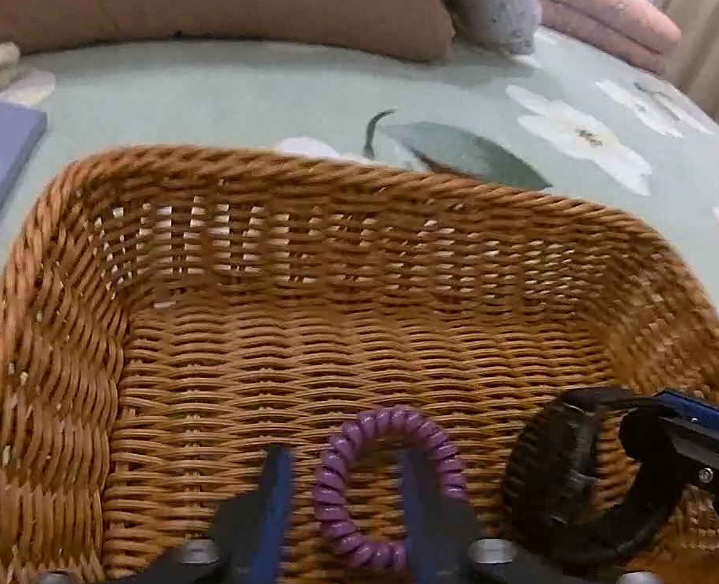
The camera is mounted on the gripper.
Input: How far does the flowered bedspread @ <218, 98> lie from the point of view of this shot? Give it in cm.
Output: 34.5 centimeters
Input: Estimate how far the flowered bedspread @ <218, 98> lies from the spot at pixel <527, 55> in the physical scene. Give it in cm.
Output: 51.1 centimeters
Input: Please report the distance between the lens and the spot at pixel <527, 55>. Give it in cm.
Output: 64.4 centimeters
